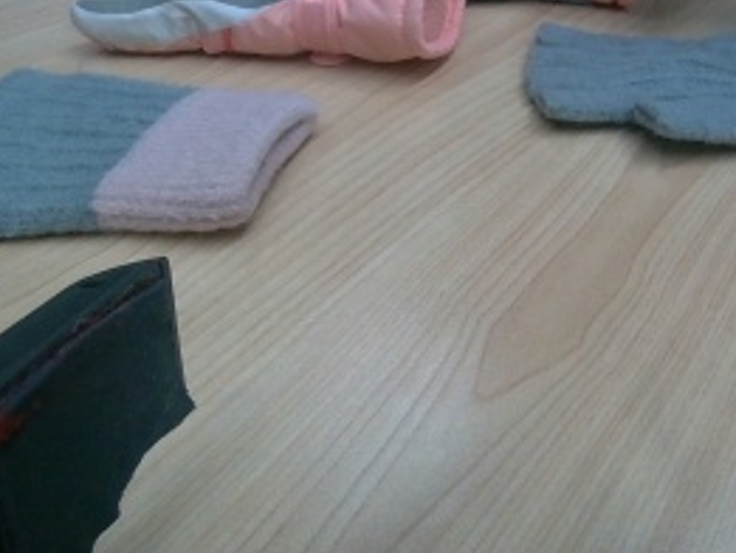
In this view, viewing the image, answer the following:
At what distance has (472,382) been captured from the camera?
155 millimetres

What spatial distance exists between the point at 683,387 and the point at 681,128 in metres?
0.116

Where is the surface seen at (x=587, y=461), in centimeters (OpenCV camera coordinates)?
(5.0, 4.2, 13.6)

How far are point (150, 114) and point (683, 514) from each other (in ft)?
0.745

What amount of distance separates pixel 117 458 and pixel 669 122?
0.713ft

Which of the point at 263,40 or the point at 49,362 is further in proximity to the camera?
the point at 263,40

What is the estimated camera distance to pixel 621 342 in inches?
6.31

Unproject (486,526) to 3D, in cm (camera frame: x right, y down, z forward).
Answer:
(2.5, 5.2, 12.8)

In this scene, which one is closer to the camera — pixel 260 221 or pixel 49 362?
pixel 49 362

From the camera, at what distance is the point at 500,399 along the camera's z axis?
0.150m

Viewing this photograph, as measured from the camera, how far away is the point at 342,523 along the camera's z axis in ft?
0.430

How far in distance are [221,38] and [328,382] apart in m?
0.206

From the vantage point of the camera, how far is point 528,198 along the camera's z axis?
21.0 centimetres

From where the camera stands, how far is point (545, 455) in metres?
0.138

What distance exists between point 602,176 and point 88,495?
0.196m

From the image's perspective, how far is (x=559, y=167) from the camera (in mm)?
223

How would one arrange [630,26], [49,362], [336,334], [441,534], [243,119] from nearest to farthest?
1. [49,362]
2. [441,534]
3. [336,334]
4. [243,119]
5. [630,26]

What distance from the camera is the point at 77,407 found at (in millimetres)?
70

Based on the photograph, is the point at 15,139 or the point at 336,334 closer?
the point at 336,334

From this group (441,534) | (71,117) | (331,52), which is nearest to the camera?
(441,534)

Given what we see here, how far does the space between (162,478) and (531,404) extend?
8.7 cm

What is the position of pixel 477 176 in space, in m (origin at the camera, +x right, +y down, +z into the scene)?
(0.041, -0.037, 0.222)

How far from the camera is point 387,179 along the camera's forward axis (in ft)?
0.738
